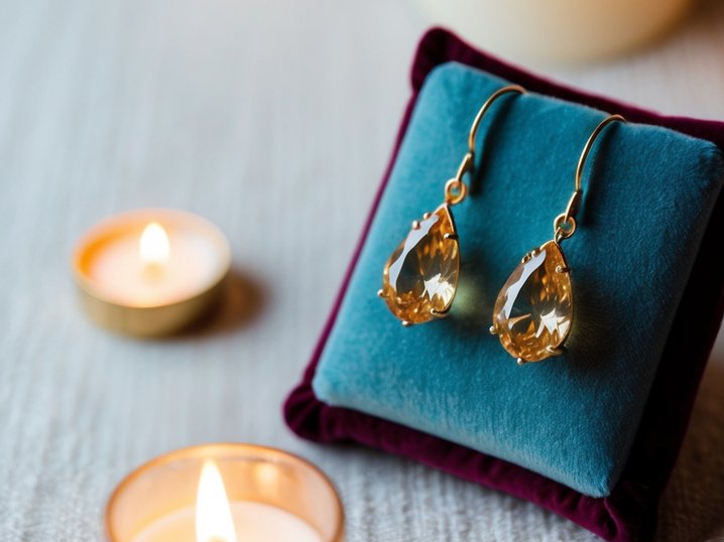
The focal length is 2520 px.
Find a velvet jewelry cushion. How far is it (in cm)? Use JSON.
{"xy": [617, 276], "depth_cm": 48.1}
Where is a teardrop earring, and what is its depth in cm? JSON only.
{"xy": [434, 245], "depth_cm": 48.3}
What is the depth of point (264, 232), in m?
0.575
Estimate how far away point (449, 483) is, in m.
0.502
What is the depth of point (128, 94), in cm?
62.2
